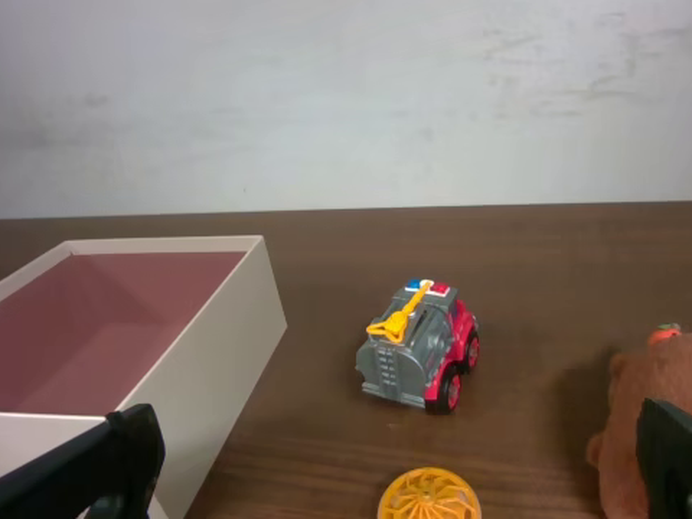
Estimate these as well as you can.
Query: Is the distance from the camera to the point at 686,430 greater than the distance to the yellow ball at pixel 431,496?
Result: no
Query: What distance is the grey-red toy car at pixel 421,346 from the camera at in inches? Round it. Digits only.
Result: 11
Query: Checking: how far is the yellow ball at pixel 431,496 from the point at 228,365 in inches? Round it. Digits only.
Result: 6
Query: Who is nearer to the camera, the point at 153,358 or the point at 228,365?
Result: point at 228,365
Query: Say the depth of the point at 493,280. Give it in inches. Round it. Digits only.
Result: 17
Query: For my depth test, please say which of the point at 401,413 and the point at 52,75 is the farther object.
Result: point at 52,75
Query: So how far away from us is the point at 586,22 in this picture in inches? Round it. Digits only.
Result: 19
